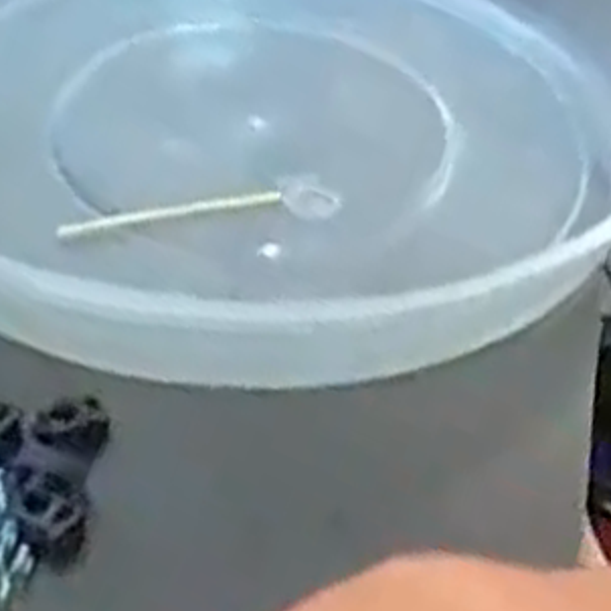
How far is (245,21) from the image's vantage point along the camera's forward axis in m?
0.47

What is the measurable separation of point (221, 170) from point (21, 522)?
0.16 metres

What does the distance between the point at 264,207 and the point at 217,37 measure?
3.59 inches

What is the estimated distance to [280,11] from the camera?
1.526 ft

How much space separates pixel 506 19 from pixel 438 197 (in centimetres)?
8.7

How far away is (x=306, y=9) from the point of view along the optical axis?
46.7cm

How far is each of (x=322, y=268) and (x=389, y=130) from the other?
0.05 metres

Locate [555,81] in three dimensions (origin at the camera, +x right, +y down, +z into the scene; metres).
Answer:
(0.073, -0.066, 0.438)

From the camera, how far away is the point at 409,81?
445 millimetres

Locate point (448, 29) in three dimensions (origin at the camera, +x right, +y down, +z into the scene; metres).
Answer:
(0.044, -0.085, 0.462)

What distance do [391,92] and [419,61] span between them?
18 mm

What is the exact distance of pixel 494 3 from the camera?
1.557 ft

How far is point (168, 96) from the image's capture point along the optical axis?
0.46 metres

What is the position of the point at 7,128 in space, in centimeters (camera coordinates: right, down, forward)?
(-8.8, -5.3, 46.1)

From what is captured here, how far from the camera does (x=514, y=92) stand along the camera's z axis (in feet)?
1.44

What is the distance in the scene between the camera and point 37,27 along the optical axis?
1.551 ft

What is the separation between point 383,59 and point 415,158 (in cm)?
4.5

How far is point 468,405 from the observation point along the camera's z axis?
1.248ft
